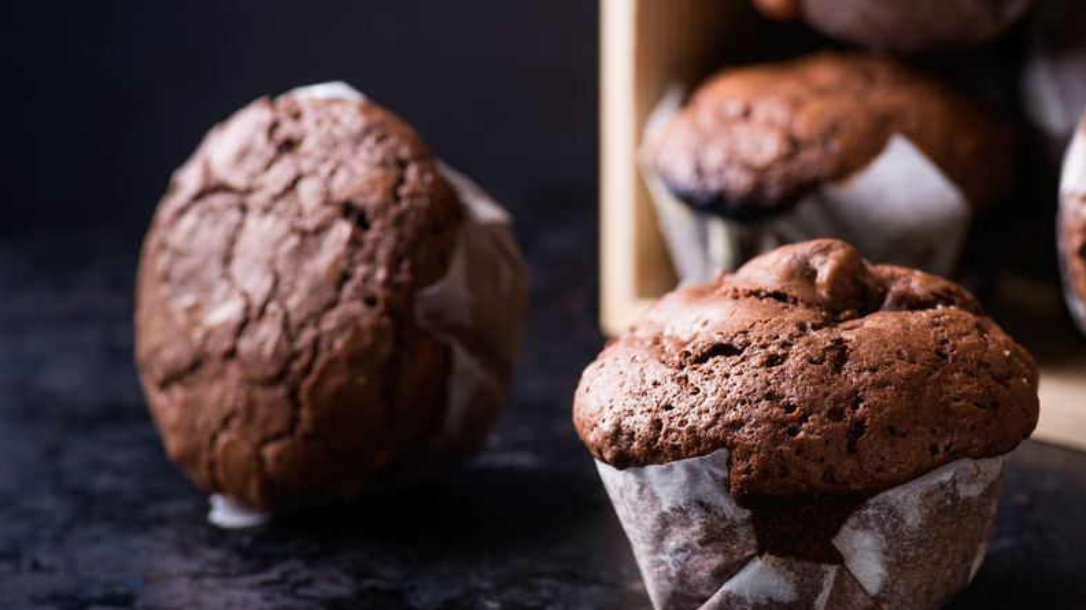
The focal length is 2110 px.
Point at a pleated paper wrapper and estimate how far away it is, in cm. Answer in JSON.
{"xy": [802, 592], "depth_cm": 34.6}
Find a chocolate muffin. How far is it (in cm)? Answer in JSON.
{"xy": [808, 446], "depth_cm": 33.6}
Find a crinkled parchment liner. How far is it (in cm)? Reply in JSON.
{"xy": [458, 321], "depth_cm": 40.9}
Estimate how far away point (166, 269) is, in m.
0.431
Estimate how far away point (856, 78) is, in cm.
49.2
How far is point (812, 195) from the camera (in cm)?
47.3
